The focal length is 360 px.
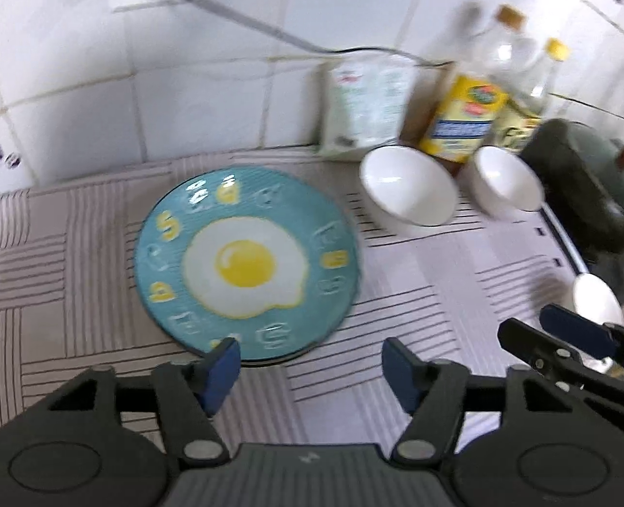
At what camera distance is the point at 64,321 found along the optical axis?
0.944 ft

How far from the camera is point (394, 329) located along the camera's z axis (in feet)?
1.180

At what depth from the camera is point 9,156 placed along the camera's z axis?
303 mm

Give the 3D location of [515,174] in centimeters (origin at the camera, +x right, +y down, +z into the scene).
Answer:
(31.4, -12.5, 49.5)

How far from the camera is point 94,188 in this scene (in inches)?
14.52

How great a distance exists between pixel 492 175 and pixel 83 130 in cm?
55.4

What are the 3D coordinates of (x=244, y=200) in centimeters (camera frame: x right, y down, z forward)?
(-7.0, -5.6, 37.5)

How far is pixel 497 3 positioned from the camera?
35.6 cm

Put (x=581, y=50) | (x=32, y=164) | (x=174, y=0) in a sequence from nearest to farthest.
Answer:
(x=174, y=0)
(x=32, y=164)
(x=581, y=50)

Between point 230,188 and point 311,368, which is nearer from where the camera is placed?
point 311,368

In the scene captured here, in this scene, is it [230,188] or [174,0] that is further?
[230,188]

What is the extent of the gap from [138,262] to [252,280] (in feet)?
0.344

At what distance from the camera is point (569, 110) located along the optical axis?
60.1 centimetres

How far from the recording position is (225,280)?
0.328m

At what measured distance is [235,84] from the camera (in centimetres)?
37.3

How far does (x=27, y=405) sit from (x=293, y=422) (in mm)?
253

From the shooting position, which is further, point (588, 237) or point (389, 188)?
point (588, 237)

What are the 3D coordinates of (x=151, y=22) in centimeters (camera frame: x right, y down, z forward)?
(-15.2, -22.2, 27.3)

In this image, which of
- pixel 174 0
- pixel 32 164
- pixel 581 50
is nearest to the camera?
pixel 174 0

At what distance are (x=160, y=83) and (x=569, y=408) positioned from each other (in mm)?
411

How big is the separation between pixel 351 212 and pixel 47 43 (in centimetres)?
38.8

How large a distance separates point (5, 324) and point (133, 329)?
14.9 centimetres

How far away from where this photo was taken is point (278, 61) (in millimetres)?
368
